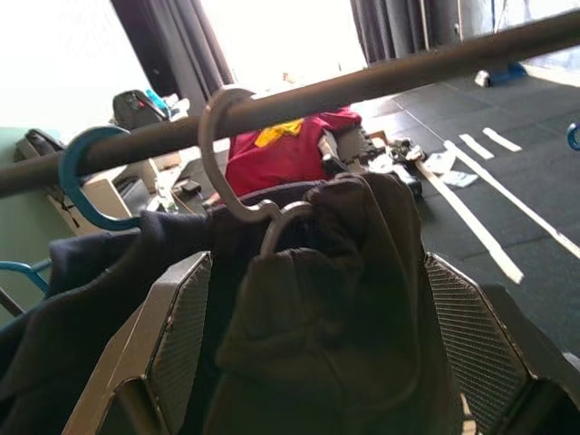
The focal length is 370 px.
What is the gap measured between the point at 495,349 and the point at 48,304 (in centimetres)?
16.4

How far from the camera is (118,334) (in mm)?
74

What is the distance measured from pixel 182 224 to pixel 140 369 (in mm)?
127

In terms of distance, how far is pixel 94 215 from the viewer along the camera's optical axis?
0.202 metres

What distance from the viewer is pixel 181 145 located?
8.38 inches

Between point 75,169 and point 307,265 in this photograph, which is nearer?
point 307,265

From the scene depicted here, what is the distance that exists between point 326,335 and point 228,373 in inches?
1.66

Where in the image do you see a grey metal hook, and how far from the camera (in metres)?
[209, 155], 0.182 metres

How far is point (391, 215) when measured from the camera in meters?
0.163

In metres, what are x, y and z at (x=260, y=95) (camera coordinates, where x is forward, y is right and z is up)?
(0.203, -0.017, 0.065)

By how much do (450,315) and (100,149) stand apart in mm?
197

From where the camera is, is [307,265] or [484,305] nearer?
[484,305]

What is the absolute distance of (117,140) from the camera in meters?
0.209

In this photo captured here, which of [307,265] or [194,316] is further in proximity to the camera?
[307,265]

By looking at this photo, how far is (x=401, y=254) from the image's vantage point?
0.508 ft

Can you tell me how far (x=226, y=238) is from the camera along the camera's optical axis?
0.184 m

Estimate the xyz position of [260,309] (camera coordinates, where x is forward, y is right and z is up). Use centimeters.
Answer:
(13.8, -1.1, -3.6)

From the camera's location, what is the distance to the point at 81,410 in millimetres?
63
